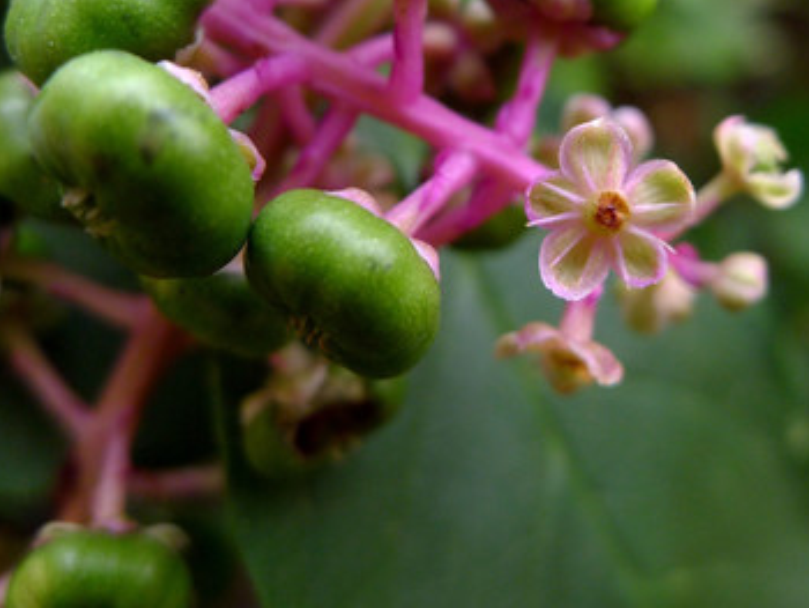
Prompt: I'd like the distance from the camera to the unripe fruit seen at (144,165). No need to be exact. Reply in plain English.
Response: Approximately 54mm.

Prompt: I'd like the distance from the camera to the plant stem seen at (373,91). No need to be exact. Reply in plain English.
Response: Approximately 65mm.

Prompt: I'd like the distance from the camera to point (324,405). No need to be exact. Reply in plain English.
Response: Approximately 70mm.

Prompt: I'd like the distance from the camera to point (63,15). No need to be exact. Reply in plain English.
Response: Approximately 58mm.

